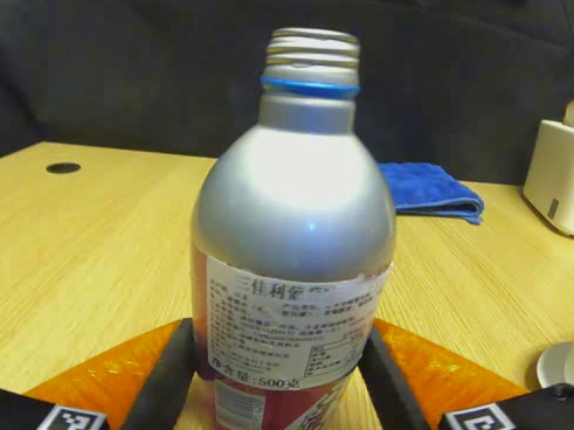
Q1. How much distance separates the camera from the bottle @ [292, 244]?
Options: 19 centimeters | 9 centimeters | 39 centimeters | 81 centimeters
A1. 9 centimeters

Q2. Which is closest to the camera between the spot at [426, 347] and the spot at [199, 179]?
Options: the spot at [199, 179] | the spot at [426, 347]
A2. the spot at [426, 347]

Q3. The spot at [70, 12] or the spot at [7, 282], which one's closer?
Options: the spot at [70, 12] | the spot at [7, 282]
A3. the spot at [7, 282]

